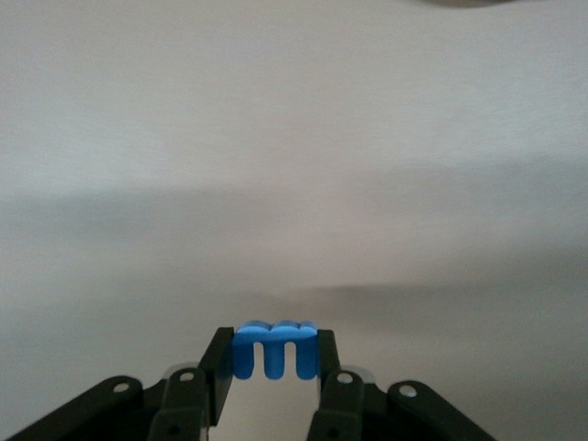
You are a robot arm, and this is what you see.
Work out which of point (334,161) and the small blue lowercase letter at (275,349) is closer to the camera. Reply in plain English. Point (334,161) and the small blue lowercase letter at (275,349) differ in depth, and the closer of them is the small blue lowercase letter at (275,349).
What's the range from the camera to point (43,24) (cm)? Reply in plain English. Looking through the camera, point (43,24) is about 20.8 centimeters away.
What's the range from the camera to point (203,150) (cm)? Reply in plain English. Point (203,150) appears at a camera distance of 21.4 centimeters.
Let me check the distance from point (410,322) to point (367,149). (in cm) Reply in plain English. The 3D distance between point (410,322) and point (367,149) comes to 11.1 centimeters.
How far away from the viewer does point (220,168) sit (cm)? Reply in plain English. From the lens, point (220,168) is about 21.5 centimeters away.
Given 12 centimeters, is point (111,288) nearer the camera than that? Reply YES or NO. NO.
